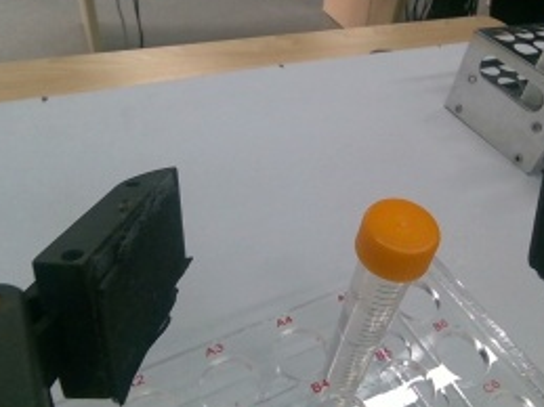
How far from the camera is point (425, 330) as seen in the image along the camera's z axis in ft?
0.51

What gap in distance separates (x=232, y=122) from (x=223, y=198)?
0.09 meters

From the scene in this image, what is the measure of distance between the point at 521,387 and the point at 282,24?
7.196 feet

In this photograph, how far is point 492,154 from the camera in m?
0.35

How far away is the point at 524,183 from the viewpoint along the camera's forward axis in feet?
1.09

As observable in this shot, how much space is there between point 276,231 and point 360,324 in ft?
0.47

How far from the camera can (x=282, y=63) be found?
1.400 feet

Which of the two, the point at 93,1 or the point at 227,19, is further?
the point at 227,19

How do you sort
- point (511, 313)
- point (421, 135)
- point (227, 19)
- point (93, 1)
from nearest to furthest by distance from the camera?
1. point (511, 313)
2. point (421, 135)
3. point (93, 1)
4. point (227, 19)

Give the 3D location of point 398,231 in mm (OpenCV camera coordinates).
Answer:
(33, 7, 115)

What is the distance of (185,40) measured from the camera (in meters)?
1.90

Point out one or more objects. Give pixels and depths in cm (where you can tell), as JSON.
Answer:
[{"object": "clear rack", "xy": [286, 376]}, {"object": "metal rack", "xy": [515, 114], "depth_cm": 33.3}]

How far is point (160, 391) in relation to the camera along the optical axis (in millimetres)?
202

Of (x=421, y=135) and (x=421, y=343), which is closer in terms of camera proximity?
(x=421, y=343)

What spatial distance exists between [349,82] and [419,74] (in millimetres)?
80

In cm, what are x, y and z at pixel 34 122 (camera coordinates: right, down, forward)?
(-16.6, -5.7, 33.2)

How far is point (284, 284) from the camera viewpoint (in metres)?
0.25

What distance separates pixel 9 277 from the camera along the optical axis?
240 mm
